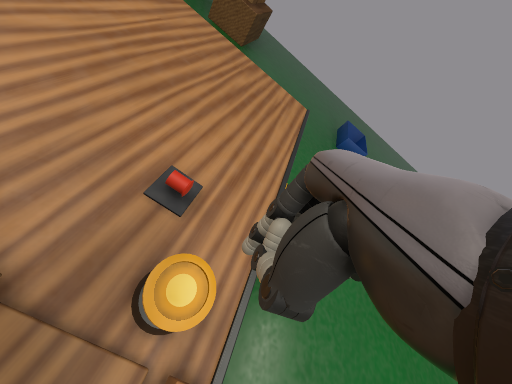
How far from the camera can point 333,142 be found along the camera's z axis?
10.230ft

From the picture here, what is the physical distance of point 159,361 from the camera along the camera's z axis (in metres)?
0.31

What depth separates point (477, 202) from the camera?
46 mm

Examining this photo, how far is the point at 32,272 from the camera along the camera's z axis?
11.34 inches

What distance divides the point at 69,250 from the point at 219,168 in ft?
1.16

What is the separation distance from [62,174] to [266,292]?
17.79 inches

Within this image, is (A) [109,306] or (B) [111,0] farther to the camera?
(B) [111,0]

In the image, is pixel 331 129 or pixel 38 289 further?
pixel 331 129

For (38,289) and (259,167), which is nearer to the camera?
(38,289)

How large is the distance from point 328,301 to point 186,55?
5.787ft

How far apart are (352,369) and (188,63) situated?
2004 mm

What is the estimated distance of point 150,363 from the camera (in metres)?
0.31

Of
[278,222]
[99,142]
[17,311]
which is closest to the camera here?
[278,222]

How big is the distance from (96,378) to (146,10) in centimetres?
106.9

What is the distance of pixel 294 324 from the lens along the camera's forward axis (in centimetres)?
131.2

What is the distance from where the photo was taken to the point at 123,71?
55.8 cm

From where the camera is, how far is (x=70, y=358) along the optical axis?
25.9cm

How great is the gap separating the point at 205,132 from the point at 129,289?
1.450 feet

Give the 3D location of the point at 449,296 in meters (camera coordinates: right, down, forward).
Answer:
(0.037, 0.020, 0.039)

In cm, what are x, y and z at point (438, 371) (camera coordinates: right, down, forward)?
(164.8, 162.1, 183.2)

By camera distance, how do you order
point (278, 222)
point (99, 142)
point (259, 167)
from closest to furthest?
point (278, 222) → point (99, 142) → point (259, 167)

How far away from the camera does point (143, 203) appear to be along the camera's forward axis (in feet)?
1.36

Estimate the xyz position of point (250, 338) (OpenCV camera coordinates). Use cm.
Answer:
(-3.1, 81.7, 113.1)
